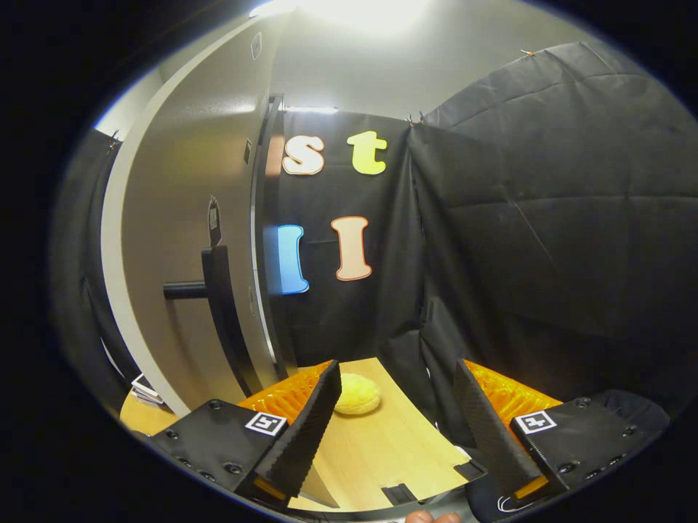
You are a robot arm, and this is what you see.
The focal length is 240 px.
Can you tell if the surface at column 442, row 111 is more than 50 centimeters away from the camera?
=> Yes
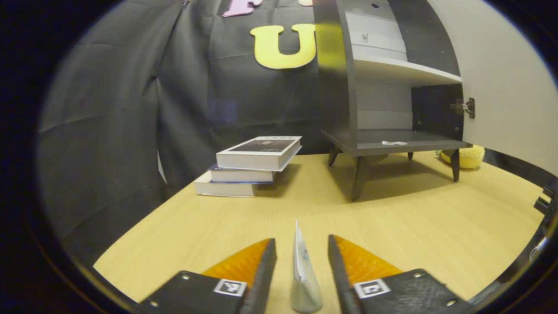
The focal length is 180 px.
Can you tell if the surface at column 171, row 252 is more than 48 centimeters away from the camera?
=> No
